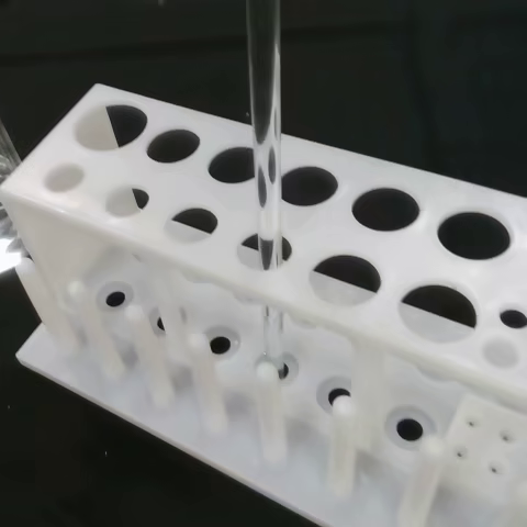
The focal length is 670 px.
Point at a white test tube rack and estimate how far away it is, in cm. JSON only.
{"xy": [399, 290], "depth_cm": 20.5}
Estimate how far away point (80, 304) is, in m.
0.25
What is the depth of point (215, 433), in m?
0.28
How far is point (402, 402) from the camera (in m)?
0.27
